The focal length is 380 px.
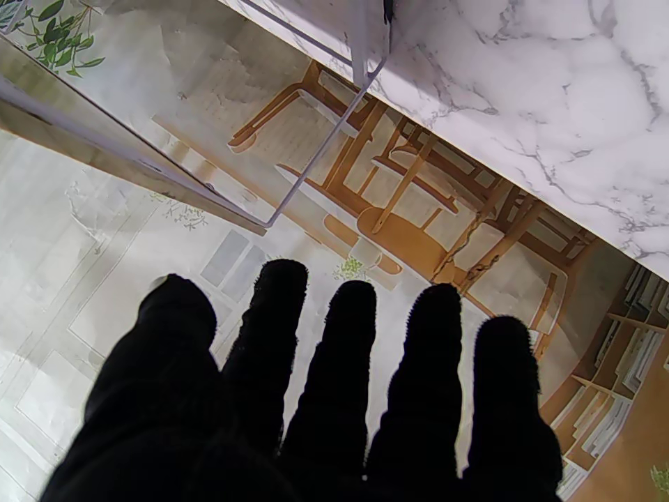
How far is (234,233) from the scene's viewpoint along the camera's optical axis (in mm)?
616

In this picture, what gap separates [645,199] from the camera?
0.929 feet

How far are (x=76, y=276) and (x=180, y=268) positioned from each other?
178 mm

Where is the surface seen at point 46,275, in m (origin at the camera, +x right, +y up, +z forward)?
(-0.487, -0.040, 0.605)

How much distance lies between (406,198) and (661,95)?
41.8 cm

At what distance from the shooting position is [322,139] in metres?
0.62

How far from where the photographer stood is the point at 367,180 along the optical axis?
2.035 feet

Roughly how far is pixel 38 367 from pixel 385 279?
592 millimetres

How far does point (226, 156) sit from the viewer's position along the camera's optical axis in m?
0.62

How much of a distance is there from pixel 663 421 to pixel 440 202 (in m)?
0.48

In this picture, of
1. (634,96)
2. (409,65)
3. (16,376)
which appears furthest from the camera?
(16,376)

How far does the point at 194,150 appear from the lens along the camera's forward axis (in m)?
0.63

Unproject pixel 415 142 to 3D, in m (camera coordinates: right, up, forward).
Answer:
(0.125, 0.169, 0.615)

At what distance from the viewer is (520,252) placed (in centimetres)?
60.8

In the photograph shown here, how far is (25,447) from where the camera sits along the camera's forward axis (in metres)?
0.58

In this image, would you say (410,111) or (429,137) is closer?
(410,111)

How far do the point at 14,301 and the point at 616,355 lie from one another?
97.6 centimetres

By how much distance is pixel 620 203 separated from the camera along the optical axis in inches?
12.02

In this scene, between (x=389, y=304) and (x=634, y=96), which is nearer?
(x=634, y=96)

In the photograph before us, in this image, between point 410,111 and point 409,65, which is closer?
point 409,65

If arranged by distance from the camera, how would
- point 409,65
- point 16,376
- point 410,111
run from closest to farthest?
point 409,65 < point 410,111 < point 16,376

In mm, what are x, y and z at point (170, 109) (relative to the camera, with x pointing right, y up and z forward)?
(-281, 242, 640)

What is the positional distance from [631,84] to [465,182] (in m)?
0.40
